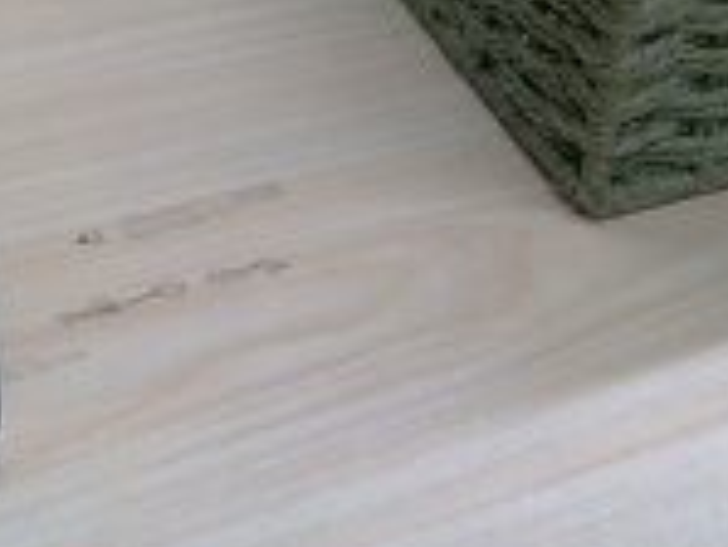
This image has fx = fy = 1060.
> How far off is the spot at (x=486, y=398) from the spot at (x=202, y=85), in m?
About 0.13 m, straight-line.
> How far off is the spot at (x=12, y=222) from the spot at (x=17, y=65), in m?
About 0.07 m, straight-line.
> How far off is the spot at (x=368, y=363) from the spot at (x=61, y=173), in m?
About 0.10 m, straight-line.
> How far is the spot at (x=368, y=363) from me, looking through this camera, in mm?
Approximately 227 mm.
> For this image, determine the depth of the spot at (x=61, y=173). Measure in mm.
Looks like 273 mm.
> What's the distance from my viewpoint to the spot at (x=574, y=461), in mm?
Around 210 mm.
